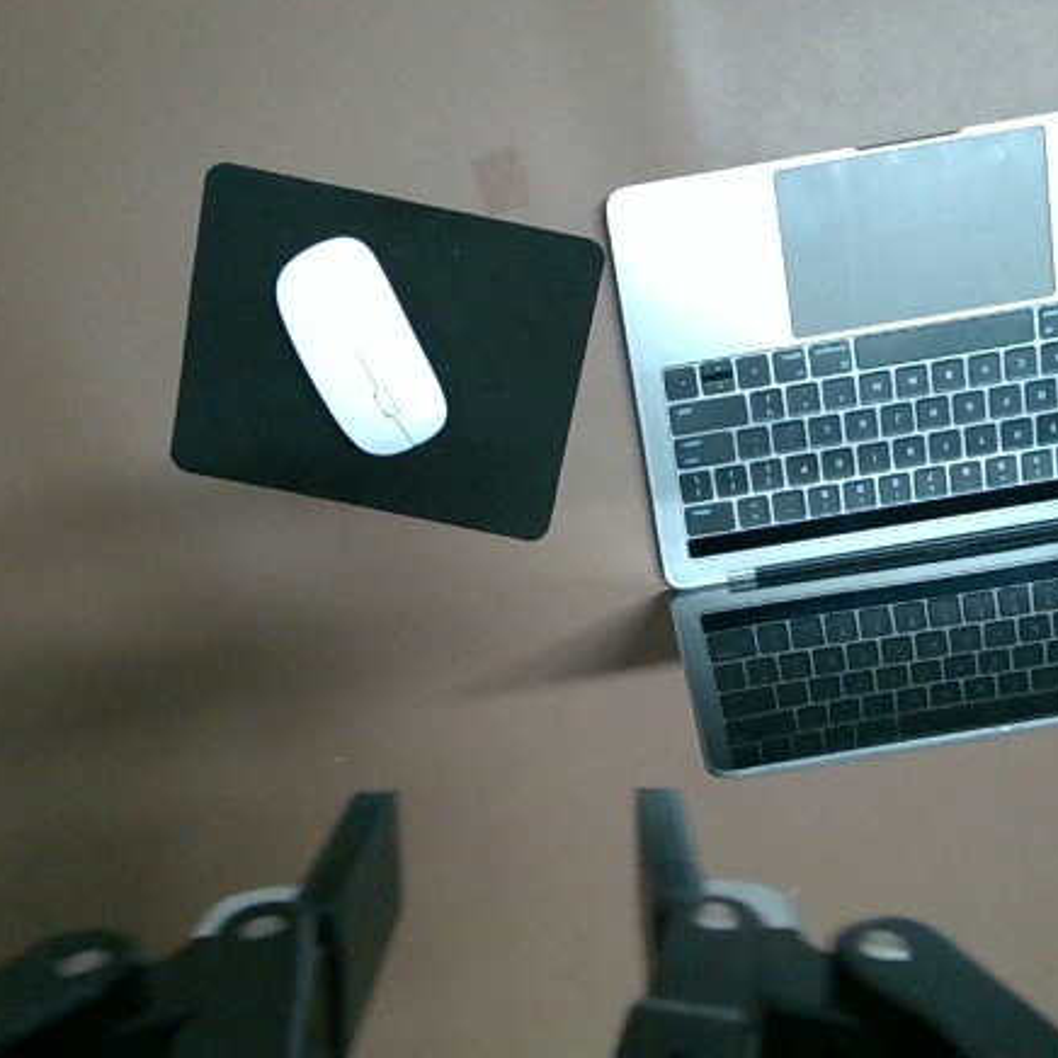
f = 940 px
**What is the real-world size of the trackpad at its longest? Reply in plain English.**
About 131 mm, I think.

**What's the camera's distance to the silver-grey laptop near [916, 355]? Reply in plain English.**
Its depth is about 479 mm.

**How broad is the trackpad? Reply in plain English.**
Maybe 82 mm.

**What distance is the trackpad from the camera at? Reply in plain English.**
Estimated at 466 mm.

